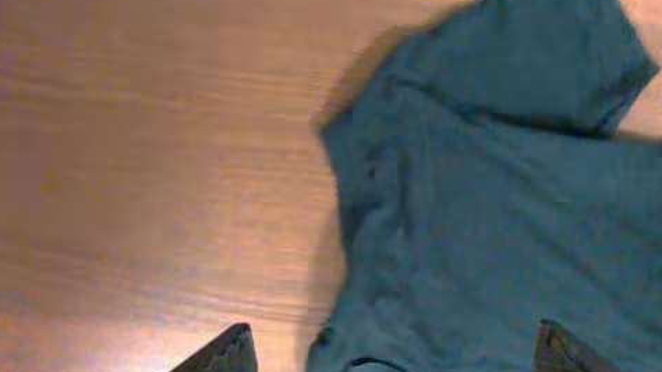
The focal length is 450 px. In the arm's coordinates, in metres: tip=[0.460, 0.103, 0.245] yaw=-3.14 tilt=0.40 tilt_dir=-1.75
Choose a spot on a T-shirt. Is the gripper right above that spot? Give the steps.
T-shirt: at (526, 220)
Where the gripper would land: (372, 209)
Offset right in the picture ≈ 0.123 m
Offset up in the picture ≈ -0.008 m
Picture right, in the arm's axes = (cos(yaw), sin(yaw)) = (cos(-3.14), sin(-3.14)) = (-1.000, -0.002)
Picture up, in the arm's axes = (-sin(yaw), cos(yaw)) = (0.002, -1.000)
Move = offset right × picture right + offset up × picture up = 0.123 × (-1.000, -0.002) + (-0.008) × (0.002, -1.000) = (-0.123, 0.008) m
New position = tip + move = (0.460, 0.103) + (-0.123, 0.008) = (0.337, 0.111) m
Distance to move = √((-0.123)² + 0.008²) = 0.123 m
Lined up (within 0.02 m)? 0.123 ≥ 0.02, so no
